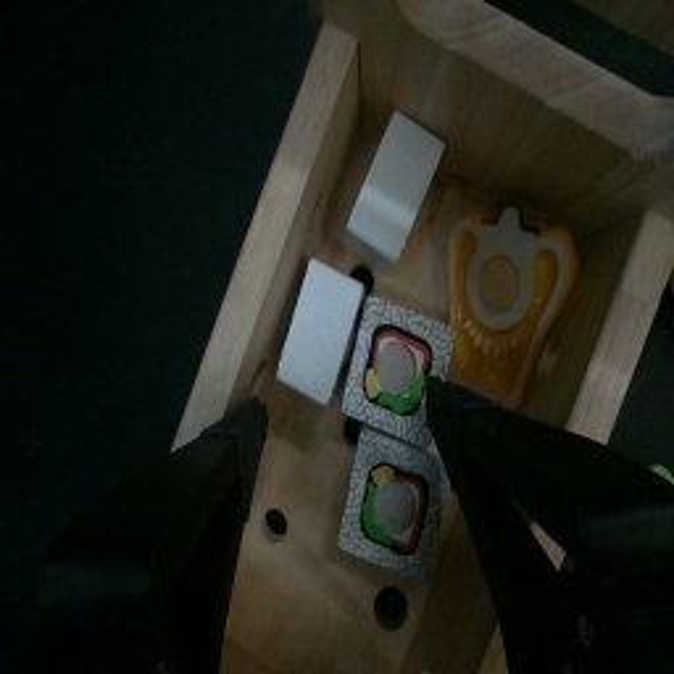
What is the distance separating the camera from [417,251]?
0.551ft

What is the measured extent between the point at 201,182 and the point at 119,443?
96 mm

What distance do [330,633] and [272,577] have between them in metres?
0.03

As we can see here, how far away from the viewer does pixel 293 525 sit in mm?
179

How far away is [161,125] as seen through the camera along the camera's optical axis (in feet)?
0.59

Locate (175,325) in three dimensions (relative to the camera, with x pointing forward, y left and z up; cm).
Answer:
(18.3, 7.3, 0.5)

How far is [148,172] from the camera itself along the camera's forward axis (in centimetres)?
18.2

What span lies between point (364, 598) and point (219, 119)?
16.8cm

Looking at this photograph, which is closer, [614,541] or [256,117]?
[614,541]

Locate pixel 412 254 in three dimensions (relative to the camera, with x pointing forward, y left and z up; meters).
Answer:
(0.168, -0.030, 0.026)

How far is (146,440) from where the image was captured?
18.6 centimetres

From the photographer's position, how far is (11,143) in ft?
0.62

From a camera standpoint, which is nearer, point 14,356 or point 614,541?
point 614,541

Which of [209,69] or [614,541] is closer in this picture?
[614,541]

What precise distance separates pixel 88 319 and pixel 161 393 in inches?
1.70

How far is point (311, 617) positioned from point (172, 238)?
140 mm

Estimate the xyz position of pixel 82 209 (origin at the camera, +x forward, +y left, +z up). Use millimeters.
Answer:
(186, 116, 45)

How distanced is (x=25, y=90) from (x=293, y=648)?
0.739ft

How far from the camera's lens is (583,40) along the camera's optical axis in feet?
0.53

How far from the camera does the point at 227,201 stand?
0.18 m

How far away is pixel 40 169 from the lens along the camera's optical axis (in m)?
0.19
